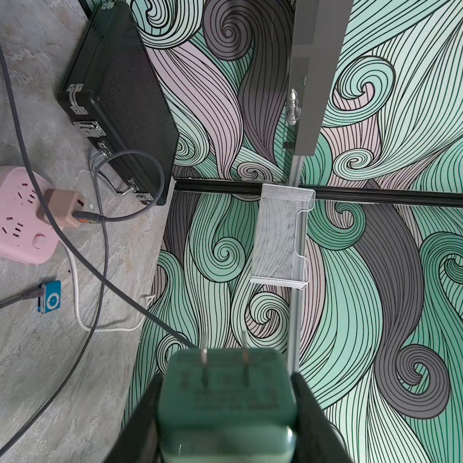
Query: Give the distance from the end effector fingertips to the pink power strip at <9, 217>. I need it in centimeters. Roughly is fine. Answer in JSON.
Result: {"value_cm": 32}
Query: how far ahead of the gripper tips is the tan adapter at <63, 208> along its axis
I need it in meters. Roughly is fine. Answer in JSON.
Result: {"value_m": 0.24}
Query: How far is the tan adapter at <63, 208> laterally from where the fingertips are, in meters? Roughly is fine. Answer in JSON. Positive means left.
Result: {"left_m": 0.20}
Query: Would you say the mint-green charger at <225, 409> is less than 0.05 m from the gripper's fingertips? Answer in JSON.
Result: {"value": true}
